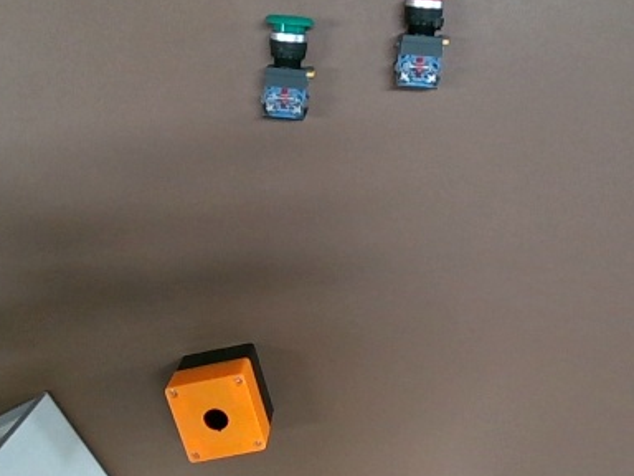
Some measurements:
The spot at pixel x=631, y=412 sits 60.1 cm from the camera.
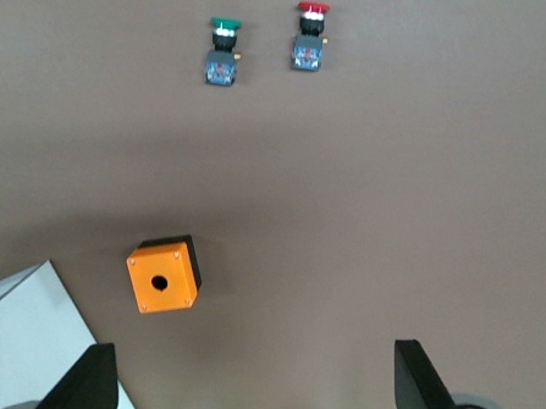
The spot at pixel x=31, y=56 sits 60.7 cm from the camera.
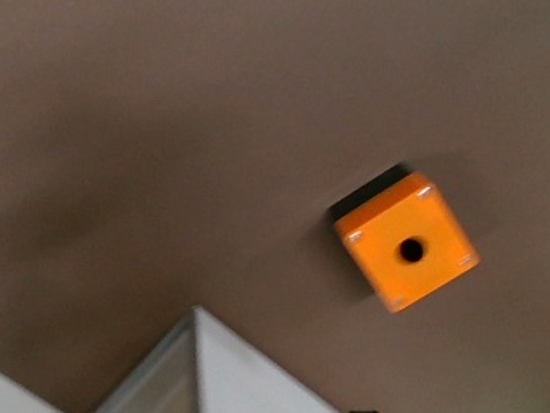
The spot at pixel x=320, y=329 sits 56.1 cm from the camera.
